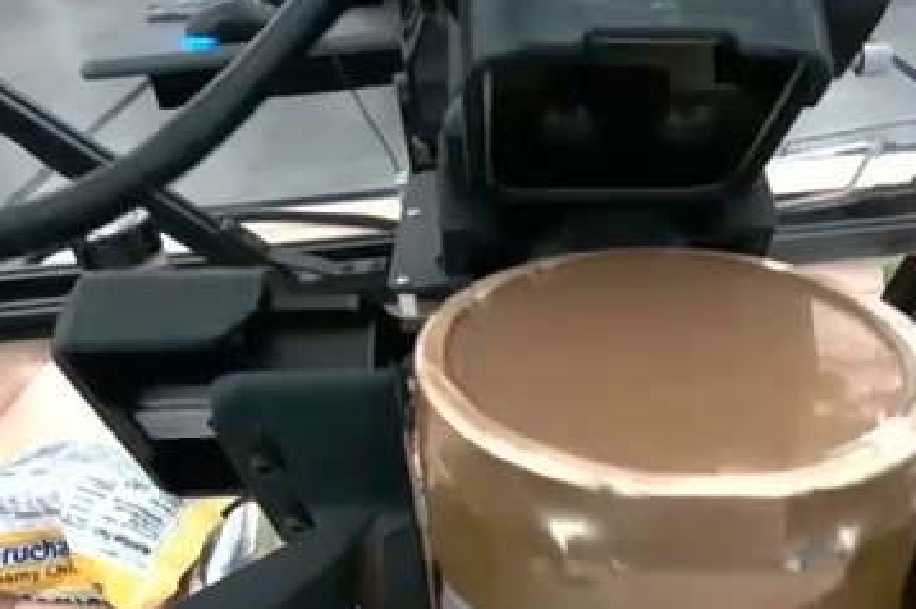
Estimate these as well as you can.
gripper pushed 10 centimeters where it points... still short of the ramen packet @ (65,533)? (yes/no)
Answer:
Yes
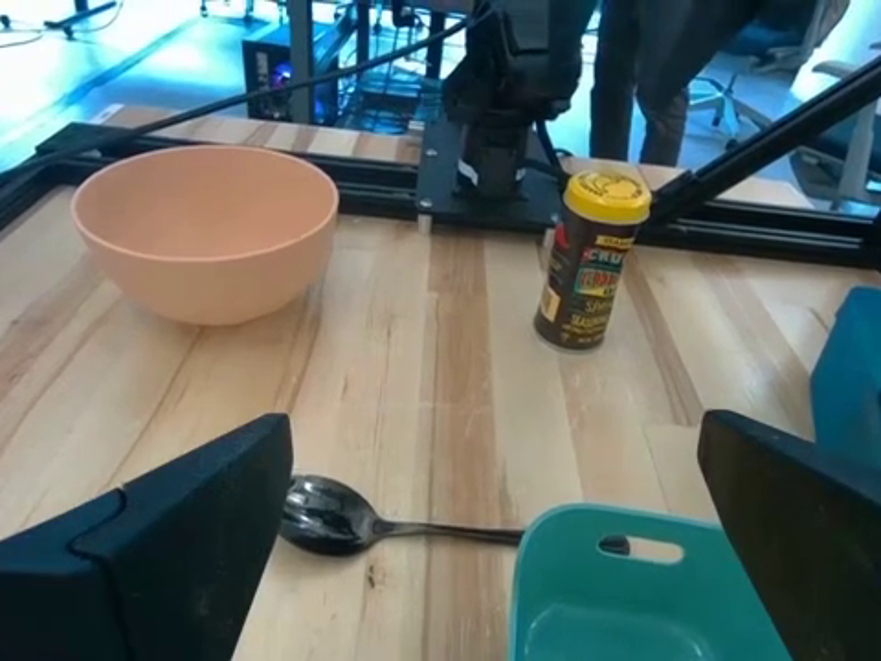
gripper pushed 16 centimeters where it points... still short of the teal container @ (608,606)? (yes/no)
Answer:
No
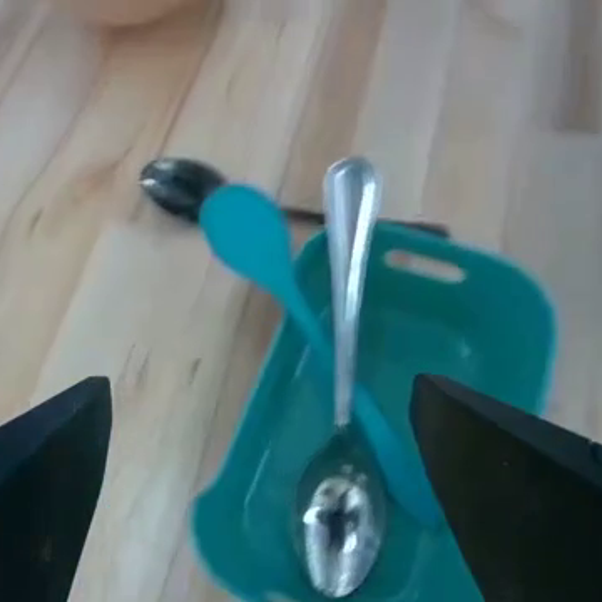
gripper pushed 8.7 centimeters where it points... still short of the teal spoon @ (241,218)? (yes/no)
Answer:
Yes
